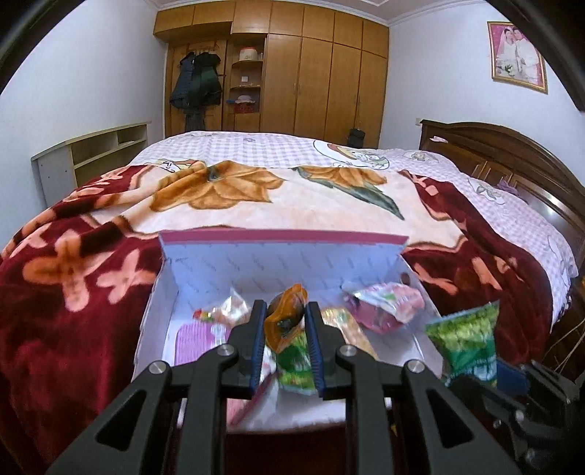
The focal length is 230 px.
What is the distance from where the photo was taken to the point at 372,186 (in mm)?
632

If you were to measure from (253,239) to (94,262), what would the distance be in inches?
10.65

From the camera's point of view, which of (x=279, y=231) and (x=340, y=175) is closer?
(x=279, y=231)

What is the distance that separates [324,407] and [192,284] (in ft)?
0.65

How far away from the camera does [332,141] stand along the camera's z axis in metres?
2.62

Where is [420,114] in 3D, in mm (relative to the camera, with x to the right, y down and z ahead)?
(1470, -1443, 1732)

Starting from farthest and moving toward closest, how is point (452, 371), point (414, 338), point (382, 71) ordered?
1. point (382, 71)
2. point (414, 338)
3. point (452, 371)

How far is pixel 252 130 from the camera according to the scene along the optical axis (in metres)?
2.56

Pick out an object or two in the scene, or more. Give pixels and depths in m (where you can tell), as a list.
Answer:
- wardrobe (311, 73): 2.076 m
- pink packet (384, 303): 0.196 m
- low shelf (91, 150)
- orange-brown snack packet (287, 318): 0.108 m
- purple tin (194, 340): 0.158 m
- white box (205, 270): 0.239 m

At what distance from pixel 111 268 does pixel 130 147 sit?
5.874 ft

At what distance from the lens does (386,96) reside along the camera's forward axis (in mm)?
2244

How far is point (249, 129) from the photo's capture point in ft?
8.41

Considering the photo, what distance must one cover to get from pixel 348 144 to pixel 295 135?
0.70 meters

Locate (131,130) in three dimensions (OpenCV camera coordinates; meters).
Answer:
(-1.292, -1.021, 1.389)

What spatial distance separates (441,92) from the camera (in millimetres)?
1336

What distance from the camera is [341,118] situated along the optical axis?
8.017 feet

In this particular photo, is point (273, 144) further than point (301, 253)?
Yes

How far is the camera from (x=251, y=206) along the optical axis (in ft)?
1.48
